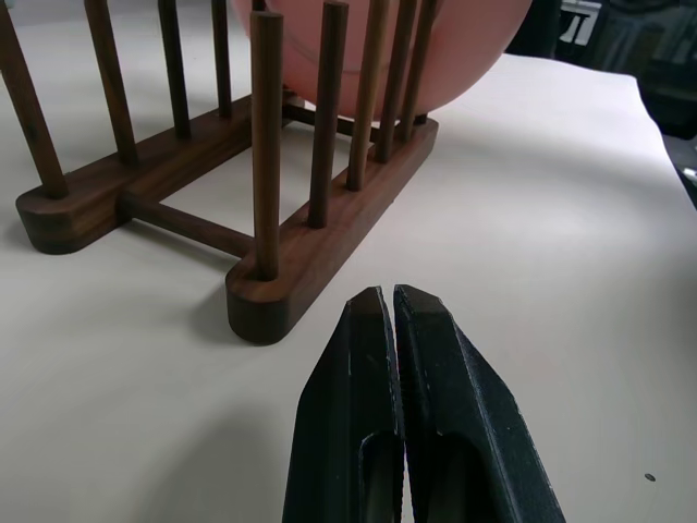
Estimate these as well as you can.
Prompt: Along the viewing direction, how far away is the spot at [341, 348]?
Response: Approximately 0.074 metres.

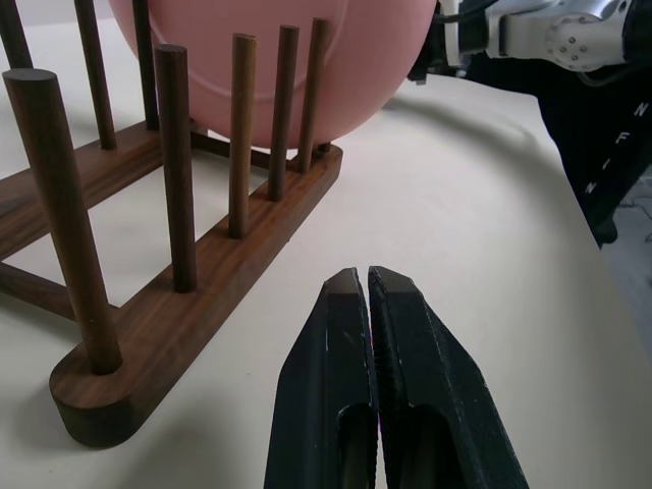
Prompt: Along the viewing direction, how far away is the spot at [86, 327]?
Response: Approximately 0.097 metres.

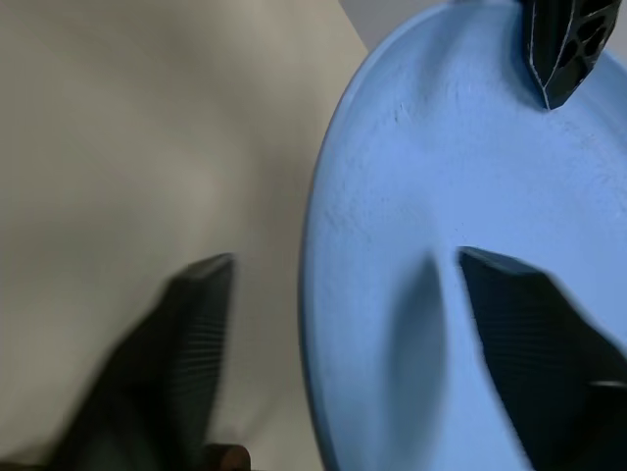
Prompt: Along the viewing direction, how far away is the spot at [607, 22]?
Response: Approximately 0.131 metres.

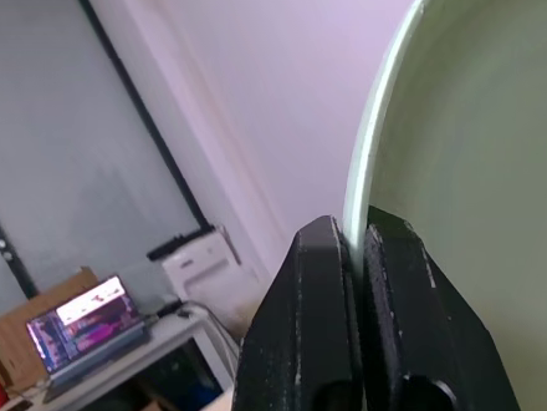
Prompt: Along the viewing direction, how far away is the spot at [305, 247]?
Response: Approximately 0.076 metres.

